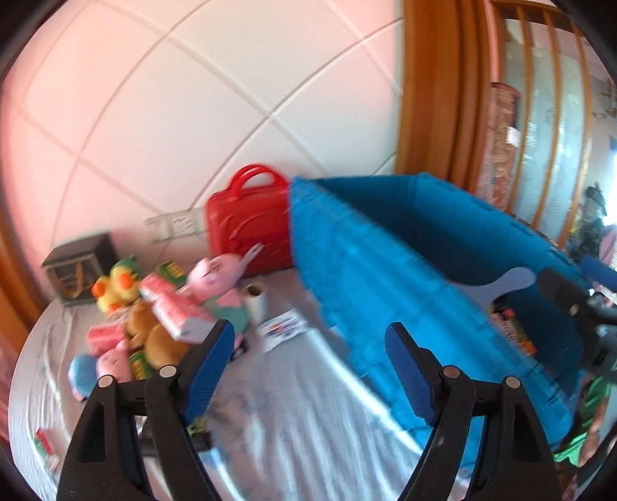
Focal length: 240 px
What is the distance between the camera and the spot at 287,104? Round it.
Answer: Around 57 cm.
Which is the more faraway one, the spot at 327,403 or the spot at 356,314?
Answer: The spot at 327,403.
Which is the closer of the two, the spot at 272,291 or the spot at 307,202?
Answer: The spot at 307,202.
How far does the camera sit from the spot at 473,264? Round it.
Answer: Around 48 cm.
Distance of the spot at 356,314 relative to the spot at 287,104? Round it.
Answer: Around 59 cm.
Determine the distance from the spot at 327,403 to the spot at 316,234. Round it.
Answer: Around 30 cm.
